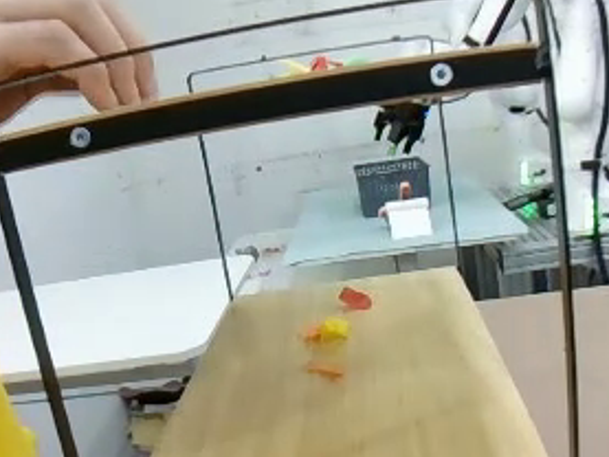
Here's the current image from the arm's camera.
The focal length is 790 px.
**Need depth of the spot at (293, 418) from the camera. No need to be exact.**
16 inches.

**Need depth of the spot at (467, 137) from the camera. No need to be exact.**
118 inches.

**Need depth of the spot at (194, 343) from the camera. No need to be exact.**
42 inches.

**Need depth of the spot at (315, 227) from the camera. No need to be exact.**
88 inches.

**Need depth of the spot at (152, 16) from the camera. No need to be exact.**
133 inches.

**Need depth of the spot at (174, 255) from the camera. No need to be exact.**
140 inches.

